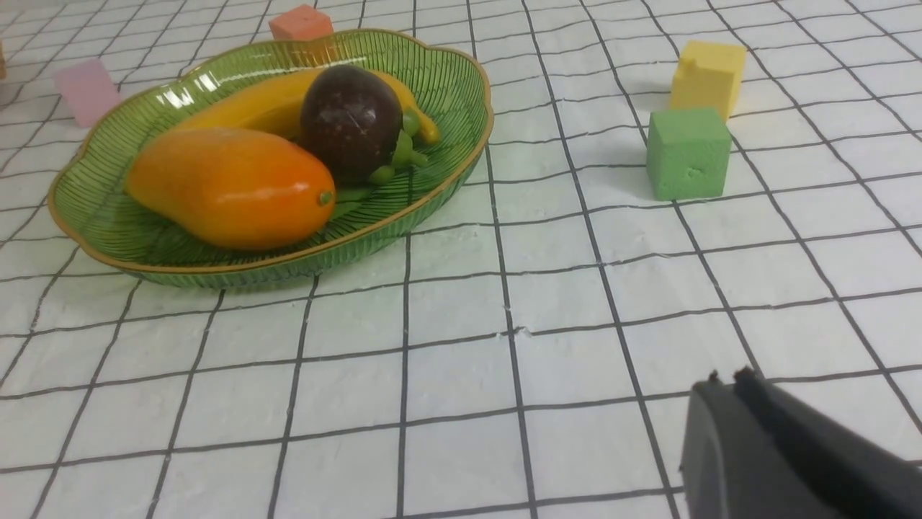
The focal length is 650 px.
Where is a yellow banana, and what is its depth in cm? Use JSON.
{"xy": [245, 107], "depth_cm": 38.8}
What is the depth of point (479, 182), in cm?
37.7
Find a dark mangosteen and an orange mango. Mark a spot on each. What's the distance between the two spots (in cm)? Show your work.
Dark mangosteen: at (350, 122), depth ~ 34.9 cm
Orange mango: at (231, 185), depth ~ 30.5 cm
Difference in the image plane ~ 6.1 cm
Depth difference = 34.9 - 30.5 = 4.4 cm
Distance = sqrt(difference in the image plane**2 + depth difference**2) = sqrt(6.1**2 + 4.4**2) = 7.5 cm
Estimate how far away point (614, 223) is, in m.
0.34
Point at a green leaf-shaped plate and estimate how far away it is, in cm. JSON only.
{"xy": [94, 216], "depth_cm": 36.2}
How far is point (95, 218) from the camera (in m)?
0.36
